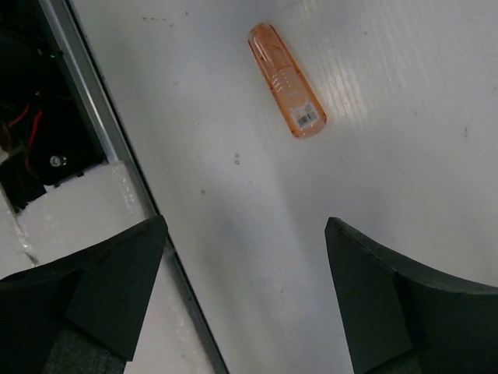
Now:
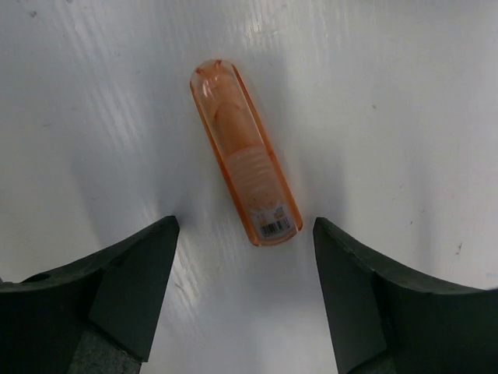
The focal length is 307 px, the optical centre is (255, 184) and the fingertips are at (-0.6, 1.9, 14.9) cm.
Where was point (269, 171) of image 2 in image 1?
[298, 82]
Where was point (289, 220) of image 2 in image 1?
[315, 113]
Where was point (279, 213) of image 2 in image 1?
[308, 108]
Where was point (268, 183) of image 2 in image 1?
[297, 89]
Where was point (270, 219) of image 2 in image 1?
[302, 113]
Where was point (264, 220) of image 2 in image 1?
[299, 114]
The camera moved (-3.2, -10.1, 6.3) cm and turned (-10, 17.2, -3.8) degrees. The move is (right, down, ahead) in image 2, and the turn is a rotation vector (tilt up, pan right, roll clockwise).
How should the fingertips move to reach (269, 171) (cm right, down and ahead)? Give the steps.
In image 1: (298, 82)
Lens distortion: small
Corrected for the turn = (298, 82) rotated by (10, -17.2, 3.8) degrees = (214, 18)
Disparity in y = 18 - 171 = -153 px
Pixels from centre = 18 - 184 = -166 px
Depth = (focal length * move down - pixels from centre * move ahead) / disparity = (307 * (-10.1) - (-166) * 6.3) / (-153) = (-3100.7 - (-1045.8)) / (-153) = -2054.9 / (-153) = 13.4 cm
Right of the camera = (x - centre x) * depth / focal length = (269 - 255) * 13.4 / 307 = 0.6 cm
Down from the camera = (y - centre y) * depth / focal length = (171 - 184) * 13.4 / 307 = -0.6 cm
From the fingertips = (right, down, depth) - fingertips = (0.6, -0.6, 13.4) - (-0.6, 1.9, 14.9) = (1.2, -2.5, -1.5) cm
Is that point where the fingertips would close? no
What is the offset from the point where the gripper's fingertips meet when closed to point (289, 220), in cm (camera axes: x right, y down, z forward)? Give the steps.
In image 1: (315, 113)
Lens distortion: small
Corrected for the turn = (315, 113) rotated by (10, -17.2, 3.8) degrees = (229, 56)
Disparity in y = 56 - 220 = -164 px
Pixels from centre = 56 - 184 = -128 px
Depth = (focal length * move down - pixels from centre * move ahead) / disparity = (307 * (-10.1) - (-128) * 6.3) / (-164) = (-3100.7 - (-806.4)) / (-164) = -2294.3 / (-164) = 14.0 cm
Right of the camera = (x - centre x) * depth / focal length = (289 - 255) * 14.0 / 307 = 1.6 cm
Down from the camera = (y - centre y) * depth / focal length = (220 - 184) * 14.0 / 307 = 1.6 cm
From the fingertips = (right, down, depth) - fingertips = (1.6, 1.6, 14.0) - (-0.6, 1.9, 14.9) = (2.2, -0.3, -0.9) cm
Is that point where the fingertips would close? maybe
